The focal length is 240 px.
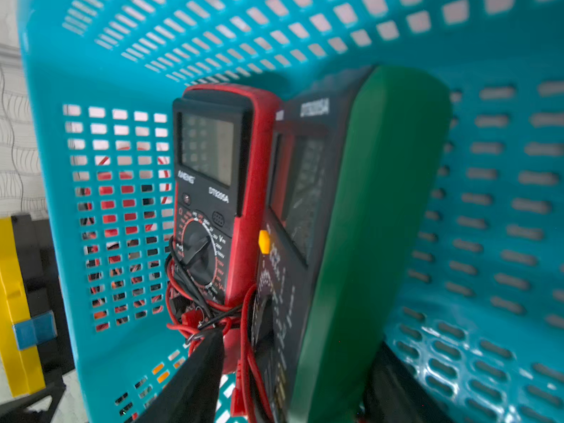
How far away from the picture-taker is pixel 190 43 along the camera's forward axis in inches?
4.99

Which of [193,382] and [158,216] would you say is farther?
[158,216]

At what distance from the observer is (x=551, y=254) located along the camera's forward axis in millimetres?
81

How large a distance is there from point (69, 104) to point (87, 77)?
0.068 feet

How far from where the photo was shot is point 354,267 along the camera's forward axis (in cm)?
6.3

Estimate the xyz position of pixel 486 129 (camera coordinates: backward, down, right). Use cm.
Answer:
(-8.9, -2.9, 7.8)

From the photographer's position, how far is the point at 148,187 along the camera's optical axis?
0.202 meters

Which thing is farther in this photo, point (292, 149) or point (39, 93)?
point (39, 93)

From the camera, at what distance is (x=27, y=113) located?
1.936ft

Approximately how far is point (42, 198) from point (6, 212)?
0.069 metres

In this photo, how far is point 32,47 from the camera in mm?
141

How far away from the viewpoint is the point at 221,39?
4.60 inches

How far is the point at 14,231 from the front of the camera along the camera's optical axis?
48.2 cm

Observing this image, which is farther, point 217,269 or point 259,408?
point 217,269

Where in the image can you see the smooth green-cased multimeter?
(366, 220)

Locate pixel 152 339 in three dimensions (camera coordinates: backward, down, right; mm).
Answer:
(-216, 106, -115)

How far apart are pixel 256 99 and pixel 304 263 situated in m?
0.086

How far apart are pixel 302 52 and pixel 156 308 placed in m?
0.227
